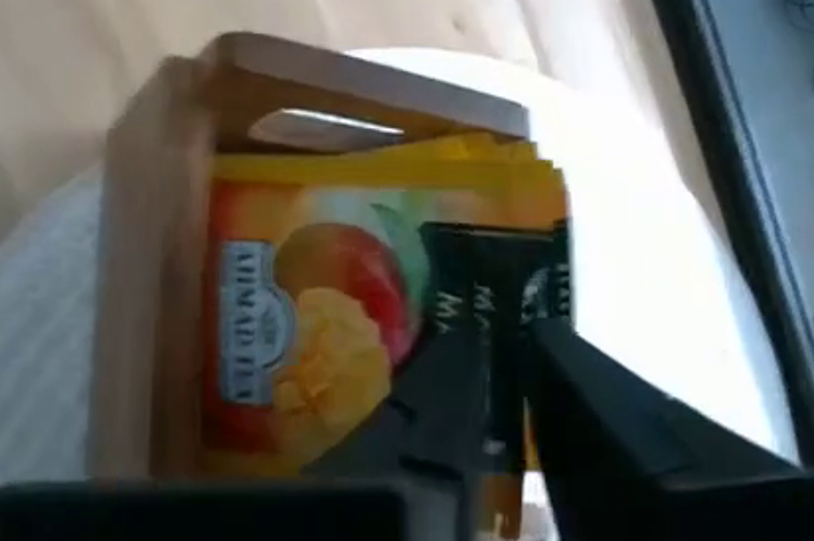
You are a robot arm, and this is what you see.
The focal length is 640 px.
approach-axis distance from the jaw tips to the brown wooden tray near column 157, row 172: 0.016 m.
offset from gripper axis to the brown wooden tray near column 157, row 172: 0.064 m to the left, 0.026 m up.
TCP to the black tea sachet near column 500, row 267 along tool axis: 0.013 m.
gripper-frame in-plane gripper move to the black tea sachet near column 500, row 267: 0.002 m to the left, 0.009 m up.
